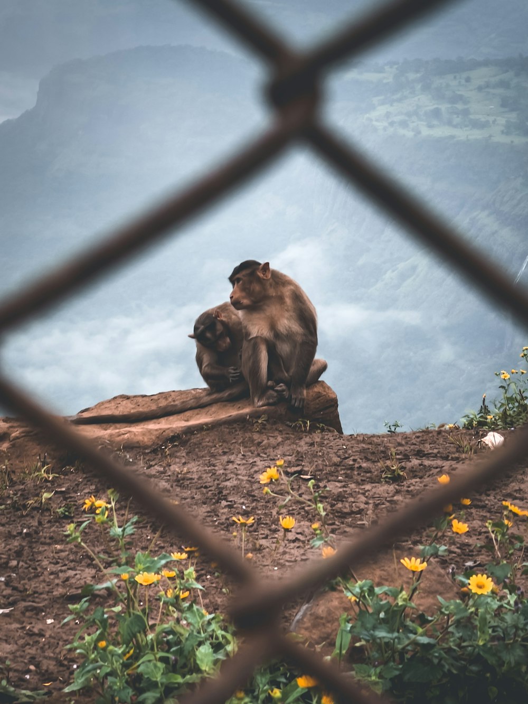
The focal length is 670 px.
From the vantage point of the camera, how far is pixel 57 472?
5.35 meters

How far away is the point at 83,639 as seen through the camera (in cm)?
255

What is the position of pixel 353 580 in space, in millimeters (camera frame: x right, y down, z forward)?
(283, 721, 2135)

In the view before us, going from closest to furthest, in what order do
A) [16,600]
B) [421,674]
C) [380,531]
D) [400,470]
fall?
[380,531] < [421,674] < [16,600] < [400,470]

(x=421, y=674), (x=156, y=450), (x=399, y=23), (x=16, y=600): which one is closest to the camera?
(x=399, y=23)

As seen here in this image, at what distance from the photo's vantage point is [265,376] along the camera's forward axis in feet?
19.4

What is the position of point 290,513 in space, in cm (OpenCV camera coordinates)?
(14, 84, 353)

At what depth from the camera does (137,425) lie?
6281 mm

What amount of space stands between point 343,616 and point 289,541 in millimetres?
1199

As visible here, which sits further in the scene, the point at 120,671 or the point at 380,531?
the point at 120,671

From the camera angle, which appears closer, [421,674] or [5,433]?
[421,674]

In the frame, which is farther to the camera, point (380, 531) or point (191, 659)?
point (191, 659)

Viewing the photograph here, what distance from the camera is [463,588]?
2.20 meters

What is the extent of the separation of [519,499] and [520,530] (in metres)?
0.45

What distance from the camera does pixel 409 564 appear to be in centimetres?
186

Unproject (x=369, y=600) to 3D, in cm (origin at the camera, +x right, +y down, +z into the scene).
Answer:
(31, 72, 196)

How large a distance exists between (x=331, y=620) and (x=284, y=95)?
1.99 metres

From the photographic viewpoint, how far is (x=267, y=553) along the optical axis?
3016 millimetres

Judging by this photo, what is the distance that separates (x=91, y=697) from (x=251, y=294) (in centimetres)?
405

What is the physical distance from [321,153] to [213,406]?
19.5 ft

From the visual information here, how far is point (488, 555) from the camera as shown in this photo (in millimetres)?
2719

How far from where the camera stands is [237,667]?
2.17 ft

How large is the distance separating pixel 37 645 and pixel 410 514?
7.55 feet
